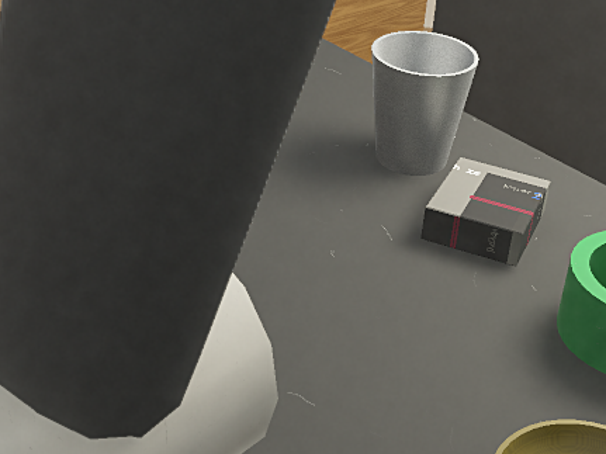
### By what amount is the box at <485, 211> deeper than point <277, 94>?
500 millimetres more distance.

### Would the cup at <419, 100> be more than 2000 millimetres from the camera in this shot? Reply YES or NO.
NO

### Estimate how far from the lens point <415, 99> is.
It's about 823 millimetres away.

